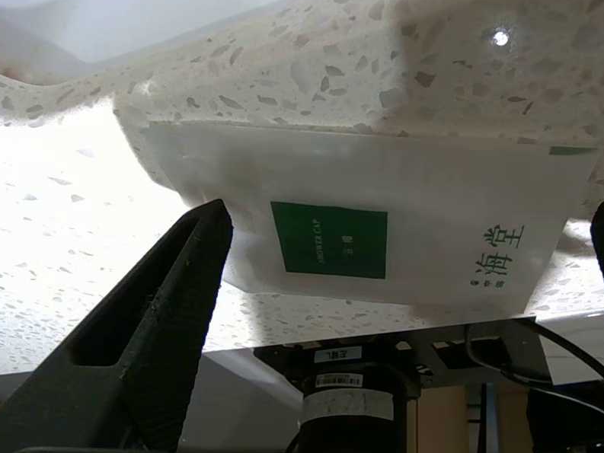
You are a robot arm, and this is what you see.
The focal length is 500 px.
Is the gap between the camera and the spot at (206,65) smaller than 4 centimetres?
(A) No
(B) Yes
(A)

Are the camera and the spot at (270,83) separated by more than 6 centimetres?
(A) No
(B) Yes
(B)

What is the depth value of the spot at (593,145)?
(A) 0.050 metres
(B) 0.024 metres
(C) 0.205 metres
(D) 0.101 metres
(D)

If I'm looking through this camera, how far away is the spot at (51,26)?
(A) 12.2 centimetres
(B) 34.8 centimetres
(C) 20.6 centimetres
(A)

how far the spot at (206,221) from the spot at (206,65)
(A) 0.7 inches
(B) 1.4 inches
(B)

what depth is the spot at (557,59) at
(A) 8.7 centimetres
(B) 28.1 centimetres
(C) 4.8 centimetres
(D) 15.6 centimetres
(A)

